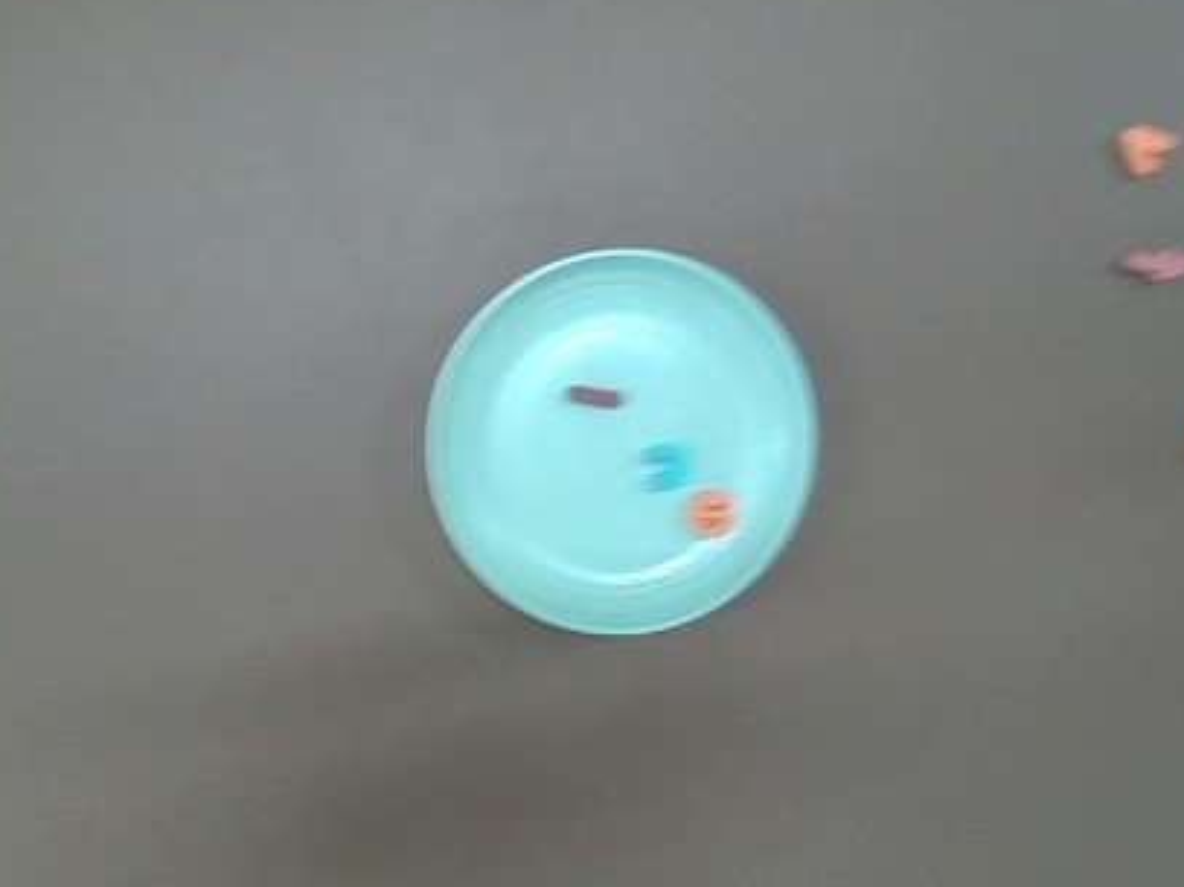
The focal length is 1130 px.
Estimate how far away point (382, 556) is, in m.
0.608
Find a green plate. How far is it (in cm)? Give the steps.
Pixel: (624, 423)
Endpoints: (426, 442), (816, 442)
Span in the image = 816 - 426 = 390 px
Physical span ≈ 20.0 cm
Depth = focal length · physical span / span in the image = 1130 · 20.0 / 390 = 57.9 cm
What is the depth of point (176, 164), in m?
0.576
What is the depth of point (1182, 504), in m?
0.616
